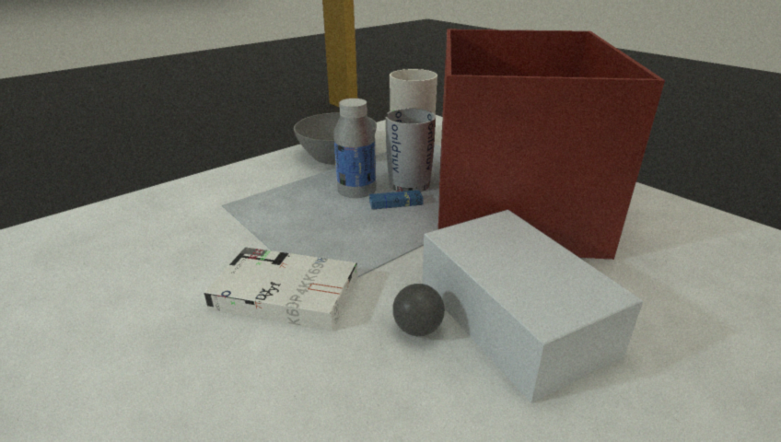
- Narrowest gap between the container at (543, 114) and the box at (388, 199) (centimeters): 1.8
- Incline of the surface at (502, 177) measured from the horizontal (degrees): 90
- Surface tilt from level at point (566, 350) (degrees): 90
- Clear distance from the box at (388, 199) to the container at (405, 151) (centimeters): 1.1
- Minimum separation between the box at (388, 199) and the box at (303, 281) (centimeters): 12.3
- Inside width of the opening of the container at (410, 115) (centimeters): 5.4
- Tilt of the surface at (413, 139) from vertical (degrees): 1
